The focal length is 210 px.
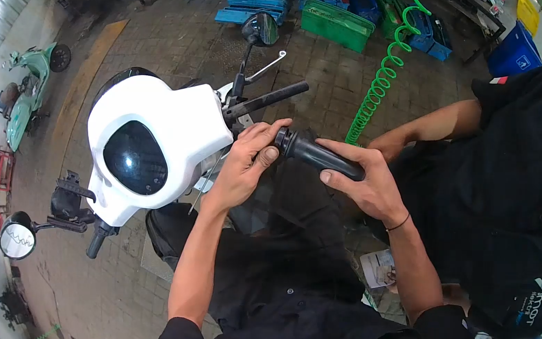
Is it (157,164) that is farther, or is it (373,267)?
(373,267)

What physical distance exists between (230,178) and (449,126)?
1.553 ft

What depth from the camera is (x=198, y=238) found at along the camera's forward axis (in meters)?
0.32

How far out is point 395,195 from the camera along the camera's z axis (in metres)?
0.26

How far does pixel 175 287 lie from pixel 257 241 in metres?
0.25

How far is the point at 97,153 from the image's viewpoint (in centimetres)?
28.5

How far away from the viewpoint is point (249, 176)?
29.5 cm

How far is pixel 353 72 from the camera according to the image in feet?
4.58

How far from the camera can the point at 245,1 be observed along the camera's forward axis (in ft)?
4.68

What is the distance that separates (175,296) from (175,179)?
8.13 inches

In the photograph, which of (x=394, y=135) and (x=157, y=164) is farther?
(x=394, y=135)

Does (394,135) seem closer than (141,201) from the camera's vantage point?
No

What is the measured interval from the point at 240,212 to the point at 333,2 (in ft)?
5.53

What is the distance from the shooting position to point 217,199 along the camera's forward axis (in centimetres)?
30.9

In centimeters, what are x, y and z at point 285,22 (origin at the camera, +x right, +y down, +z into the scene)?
(12.5, -129.9, 157.4)

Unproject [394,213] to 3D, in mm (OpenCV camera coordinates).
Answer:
(169, 60, 254)

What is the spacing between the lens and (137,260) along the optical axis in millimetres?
1310

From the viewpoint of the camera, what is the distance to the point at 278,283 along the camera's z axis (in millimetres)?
412

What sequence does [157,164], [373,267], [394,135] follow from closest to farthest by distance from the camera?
1. [157,164]
2. [394,135]
3. [373,267]

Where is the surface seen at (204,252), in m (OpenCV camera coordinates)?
(-0.108, 0.134, 0.318)

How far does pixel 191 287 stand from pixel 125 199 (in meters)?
0.20

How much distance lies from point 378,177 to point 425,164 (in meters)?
0.28

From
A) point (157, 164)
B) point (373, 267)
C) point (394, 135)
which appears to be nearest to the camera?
point (157, 164)
